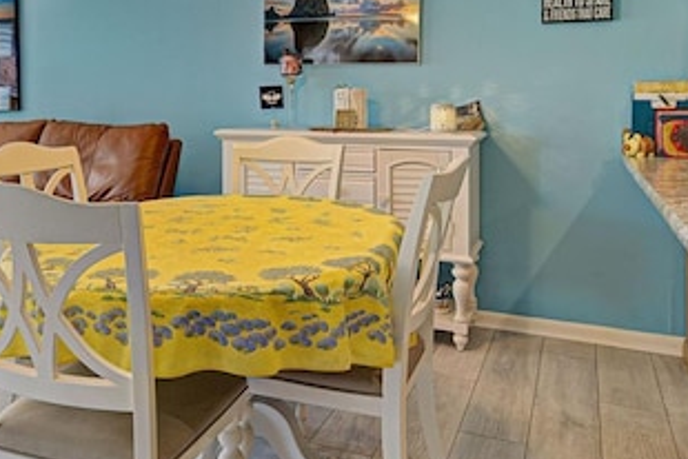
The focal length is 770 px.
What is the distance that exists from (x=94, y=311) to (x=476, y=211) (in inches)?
103

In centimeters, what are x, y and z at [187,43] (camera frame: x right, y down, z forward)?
(-92, -109, 447)

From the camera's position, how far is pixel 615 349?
150 inches

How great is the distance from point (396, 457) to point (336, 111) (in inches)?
95.0

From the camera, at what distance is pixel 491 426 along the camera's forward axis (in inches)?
110

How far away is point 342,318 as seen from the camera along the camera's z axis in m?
1.60

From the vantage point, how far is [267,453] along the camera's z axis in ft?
8.10

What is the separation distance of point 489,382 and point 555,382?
0.87 ft

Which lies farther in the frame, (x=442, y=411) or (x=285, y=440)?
(x=442, y=411)

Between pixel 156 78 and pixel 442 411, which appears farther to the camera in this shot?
pixel 156 78

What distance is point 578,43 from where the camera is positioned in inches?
150

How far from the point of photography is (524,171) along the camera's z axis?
3.94 meters

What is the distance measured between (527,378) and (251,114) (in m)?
2.06

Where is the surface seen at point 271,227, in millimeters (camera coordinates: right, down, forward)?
(-206, -6, 2150)

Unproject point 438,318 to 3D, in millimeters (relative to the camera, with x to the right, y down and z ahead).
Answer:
(425, 419, 3729)

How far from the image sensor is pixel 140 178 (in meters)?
3.85

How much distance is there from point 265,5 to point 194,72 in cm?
58

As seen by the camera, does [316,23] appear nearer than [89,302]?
No

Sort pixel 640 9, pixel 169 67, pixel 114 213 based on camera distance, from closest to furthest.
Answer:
1. pixel 114 213
2. pixel 640 9
3. pixel 169 67

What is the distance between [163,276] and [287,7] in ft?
9.61

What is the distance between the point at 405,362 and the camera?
6.25 feet

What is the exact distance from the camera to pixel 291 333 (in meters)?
1.56

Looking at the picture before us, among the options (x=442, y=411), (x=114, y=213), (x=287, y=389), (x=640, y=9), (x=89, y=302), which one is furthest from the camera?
(x=640, y=9)
